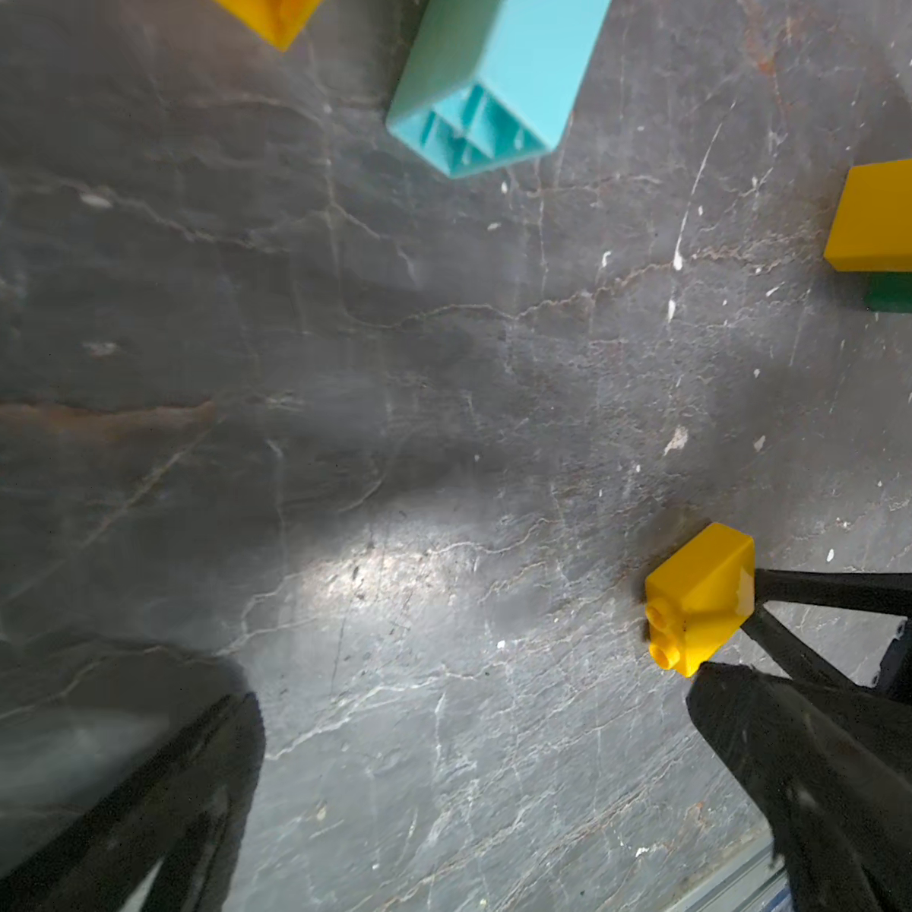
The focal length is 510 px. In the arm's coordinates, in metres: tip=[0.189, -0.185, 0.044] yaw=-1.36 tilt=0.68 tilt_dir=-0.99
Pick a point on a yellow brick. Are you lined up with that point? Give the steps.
Yellow brick: at (900, 207)
Spot straight below the gripper: (426, 639)
Error right in the picture ≈ 0.169 m
Error up in the picture ≈ 0.100 m
Picture right, in the arm's axes = (cos(yaw), sin(yaw)) = (cos(-1.36), sin(-1.36)) = (0.209, -0.978)
Picture up, in the arm's axes = (-sin(yaw), cos(yaw)) = (0.978, 0.209)
Move = error right × picture right + error up × picture up = 0.169 × (0.209, -0.978) + 0.100 × (0.978, 0.209) = (0.133, -0.144) m
Goal = tip + move = (0.189, -0.185) + (0.133, -0.144) = (0.322, -0.329) m
Distance to move = √(0.133² + (-0.144)²) = 0.196 m
Lined up (within 0.02 m)? 0.196 ≥ 0.02, so no
